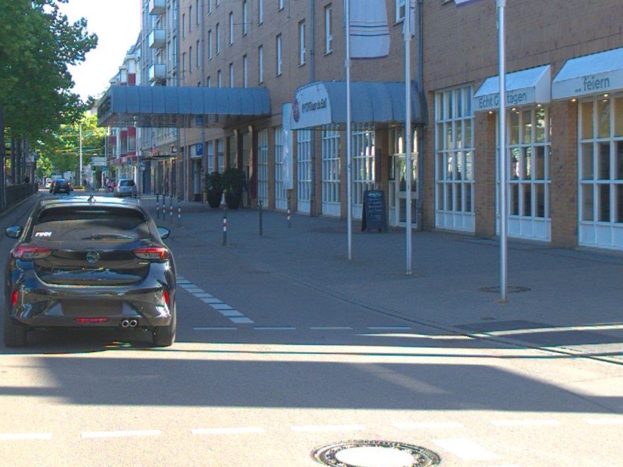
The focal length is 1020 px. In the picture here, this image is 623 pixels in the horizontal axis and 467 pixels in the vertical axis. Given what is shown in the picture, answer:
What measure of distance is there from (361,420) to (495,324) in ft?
17.1

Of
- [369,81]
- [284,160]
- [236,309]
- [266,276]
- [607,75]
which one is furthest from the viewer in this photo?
[284,160]

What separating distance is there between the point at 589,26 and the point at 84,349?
14261mm

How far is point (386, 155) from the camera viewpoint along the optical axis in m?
32.5

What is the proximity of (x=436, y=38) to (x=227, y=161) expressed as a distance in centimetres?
3182

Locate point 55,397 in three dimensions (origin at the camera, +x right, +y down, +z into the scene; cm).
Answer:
(-191, 117, 757)

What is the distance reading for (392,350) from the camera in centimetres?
1011

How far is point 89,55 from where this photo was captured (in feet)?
120

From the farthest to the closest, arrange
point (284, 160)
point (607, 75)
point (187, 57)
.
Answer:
point (187, 57) > point (284, 160) > point (607, 75)

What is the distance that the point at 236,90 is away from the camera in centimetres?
4753

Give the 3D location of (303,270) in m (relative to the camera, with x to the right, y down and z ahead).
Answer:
(-0.15, 0.65, 18.73)

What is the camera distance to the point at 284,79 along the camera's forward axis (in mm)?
45100

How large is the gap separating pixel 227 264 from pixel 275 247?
3915 millimetres

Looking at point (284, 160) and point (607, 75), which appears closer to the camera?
point (607, 75)

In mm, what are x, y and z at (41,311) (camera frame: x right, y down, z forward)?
(-2428, 674, 9043)

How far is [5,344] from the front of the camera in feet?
30.5

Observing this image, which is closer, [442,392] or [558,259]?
[442,392]

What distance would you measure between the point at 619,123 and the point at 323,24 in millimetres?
20167

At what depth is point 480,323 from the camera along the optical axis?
39.7ft

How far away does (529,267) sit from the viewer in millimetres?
17632

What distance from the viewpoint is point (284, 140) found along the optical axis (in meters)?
46.5

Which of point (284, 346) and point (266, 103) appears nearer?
point (284, 346)

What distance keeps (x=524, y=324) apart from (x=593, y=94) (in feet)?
32.3
